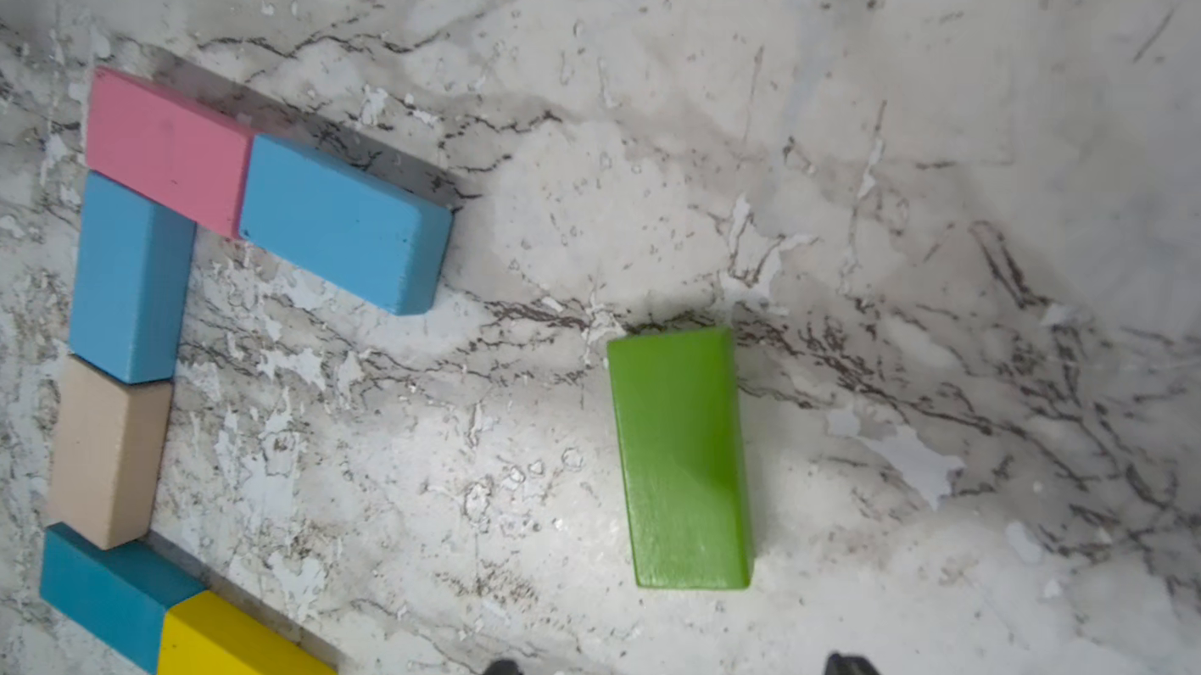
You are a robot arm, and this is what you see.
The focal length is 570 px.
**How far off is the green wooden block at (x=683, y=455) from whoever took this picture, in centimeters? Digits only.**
13.8

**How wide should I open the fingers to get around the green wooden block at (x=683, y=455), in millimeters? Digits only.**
30

